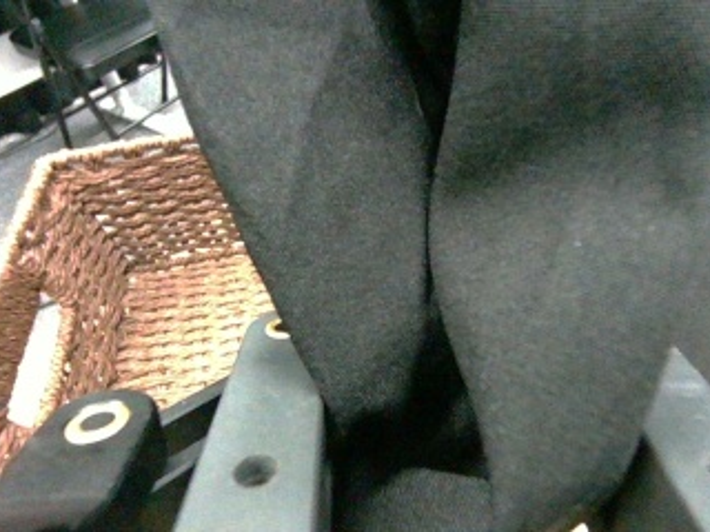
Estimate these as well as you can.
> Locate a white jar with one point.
White jar not visible.
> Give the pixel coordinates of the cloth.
[502, 278]
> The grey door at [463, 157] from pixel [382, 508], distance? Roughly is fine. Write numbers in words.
Can't see any grey door.
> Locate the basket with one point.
[136, 289]
